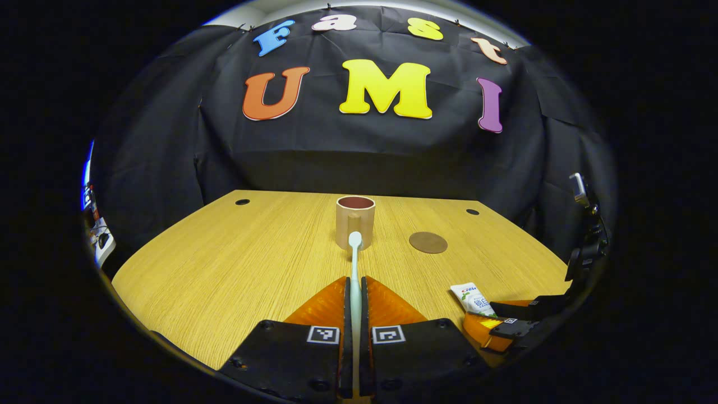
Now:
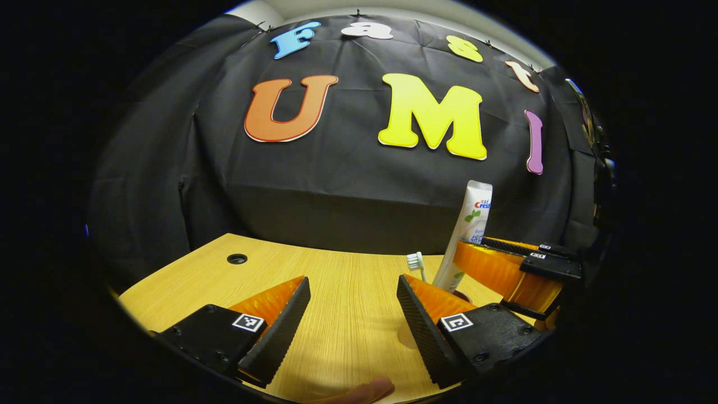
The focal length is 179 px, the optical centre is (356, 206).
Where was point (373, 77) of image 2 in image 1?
[336, 64]
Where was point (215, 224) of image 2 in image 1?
[225, 185]
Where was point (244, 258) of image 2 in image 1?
[248, 201]
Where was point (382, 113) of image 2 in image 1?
[342, 91]
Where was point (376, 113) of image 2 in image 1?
[338, 91]
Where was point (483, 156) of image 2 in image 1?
[429, 115]
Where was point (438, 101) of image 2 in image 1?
[388, 77]
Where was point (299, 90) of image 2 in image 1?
[281, 80]
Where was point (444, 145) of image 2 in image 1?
[392, 109]
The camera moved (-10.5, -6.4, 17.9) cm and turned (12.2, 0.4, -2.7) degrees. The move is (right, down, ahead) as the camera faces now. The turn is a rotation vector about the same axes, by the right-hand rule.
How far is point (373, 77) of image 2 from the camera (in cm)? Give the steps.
Same point in image 1: (336, 64)
Lens distortion: too large to triangulate
Depth ≈ 40.3 cm
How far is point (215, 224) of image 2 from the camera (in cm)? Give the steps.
Same point in image 1: (225, 185)
Lens distortion: too large to triangulate
Depth ≈ 45.1 cm
